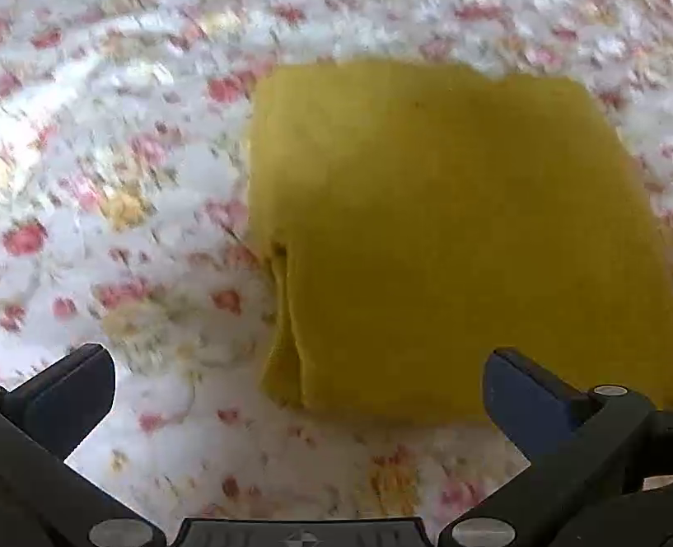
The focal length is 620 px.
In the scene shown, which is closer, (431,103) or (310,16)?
(431,103)

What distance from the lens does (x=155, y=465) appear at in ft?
0.700

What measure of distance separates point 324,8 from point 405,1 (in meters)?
0.072

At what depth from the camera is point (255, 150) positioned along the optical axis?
315mm

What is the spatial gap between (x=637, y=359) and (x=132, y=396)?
0.209m

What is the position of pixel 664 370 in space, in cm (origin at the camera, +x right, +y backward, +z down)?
(14.1, -23.6, 4.4)

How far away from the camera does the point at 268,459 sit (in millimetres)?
220

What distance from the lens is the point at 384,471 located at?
8.68 inches

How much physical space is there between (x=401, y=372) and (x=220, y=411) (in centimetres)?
7.0

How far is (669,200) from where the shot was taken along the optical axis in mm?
327

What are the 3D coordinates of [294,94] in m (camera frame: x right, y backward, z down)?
(-0.024, -0.342, -0.103)

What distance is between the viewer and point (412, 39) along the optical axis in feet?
1.367

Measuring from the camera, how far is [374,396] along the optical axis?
0.222 m

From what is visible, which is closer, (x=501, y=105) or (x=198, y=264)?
(x=198, y=264)

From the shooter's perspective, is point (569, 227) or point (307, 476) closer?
point (307, 476)

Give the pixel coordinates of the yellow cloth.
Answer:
(460, 231)

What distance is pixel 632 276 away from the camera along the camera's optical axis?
0.265 m

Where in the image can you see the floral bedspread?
[44, 123]

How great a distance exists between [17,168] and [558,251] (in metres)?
0.331
